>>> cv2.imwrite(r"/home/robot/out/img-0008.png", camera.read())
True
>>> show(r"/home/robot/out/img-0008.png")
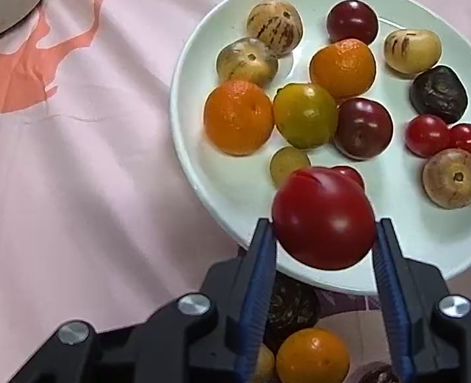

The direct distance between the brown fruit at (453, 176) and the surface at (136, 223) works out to 204 millimetres.
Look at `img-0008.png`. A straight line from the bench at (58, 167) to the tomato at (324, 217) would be 204 millimetres long.
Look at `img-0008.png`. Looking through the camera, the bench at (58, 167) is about 256 millimetres away.
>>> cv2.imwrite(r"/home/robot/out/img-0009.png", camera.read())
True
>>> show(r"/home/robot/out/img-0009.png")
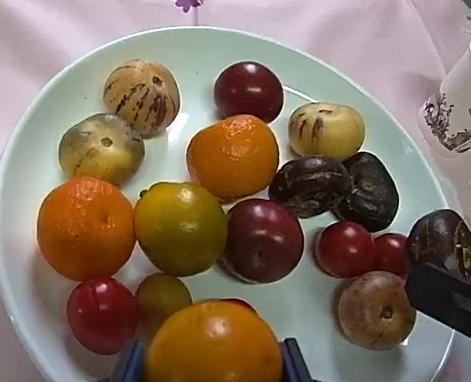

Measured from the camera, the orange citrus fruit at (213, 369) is 94 millimetres away.
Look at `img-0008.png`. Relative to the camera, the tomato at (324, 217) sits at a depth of 113 millimetres.
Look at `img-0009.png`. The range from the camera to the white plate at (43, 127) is 198 millimetres.
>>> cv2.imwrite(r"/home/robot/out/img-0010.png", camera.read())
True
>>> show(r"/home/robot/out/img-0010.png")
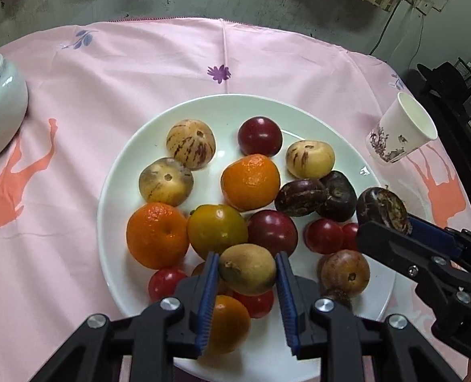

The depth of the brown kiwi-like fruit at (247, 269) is 109 millimetres.
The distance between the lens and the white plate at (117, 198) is 170 millimetres.
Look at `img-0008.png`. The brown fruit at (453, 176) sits 236 millimetres from the camera.
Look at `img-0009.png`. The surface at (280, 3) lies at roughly 352 millimetres from the camera.
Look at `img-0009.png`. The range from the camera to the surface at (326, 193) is 217 millimetres.
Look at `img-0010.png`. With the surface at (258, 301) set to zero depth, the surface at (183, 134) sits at 37 millimetres.
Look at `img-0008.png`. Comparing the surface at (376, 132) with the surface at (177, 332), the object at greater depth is the surface at (376, 132).
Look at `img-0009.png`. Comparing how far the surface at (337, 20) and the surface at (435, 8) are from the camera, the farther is the surface at (435, 8).
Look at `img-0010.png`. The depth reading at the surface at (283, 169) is 242 millimetres.
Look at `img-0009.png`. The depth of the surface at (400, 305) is 197 millimetres.
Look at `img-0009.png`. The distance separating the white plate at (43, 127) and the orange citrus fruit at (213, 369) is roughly 157 millimetres.
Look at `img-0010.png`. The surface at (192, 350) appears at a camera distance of 64 millimetres.
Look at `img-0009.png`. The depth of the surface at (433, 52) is 398 millimetres.
